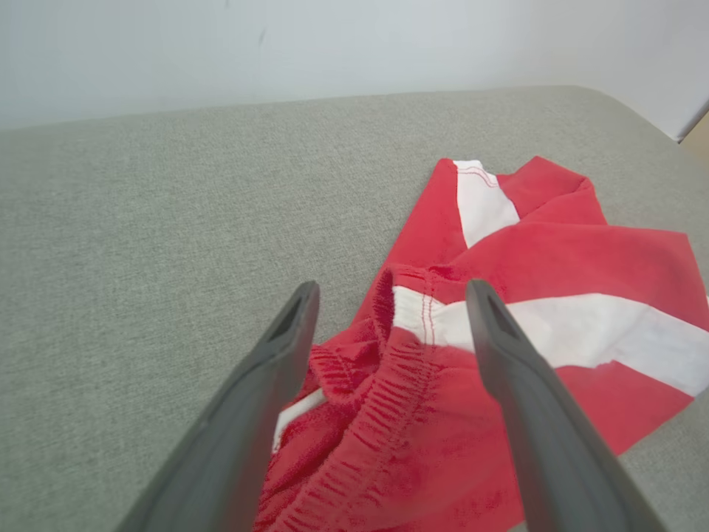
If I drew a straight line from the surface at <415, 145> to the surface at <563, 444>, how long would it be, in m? Around 0.294 m, point to point.
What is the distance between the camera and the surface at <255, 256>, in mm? The depth is 217 mm.
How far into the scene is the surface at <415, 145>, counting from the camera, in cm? It's roughly 31.7 cm from the lens.
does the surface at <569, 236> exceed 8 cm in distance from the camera Yep.
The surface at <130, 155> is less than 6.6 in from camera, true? Nope.
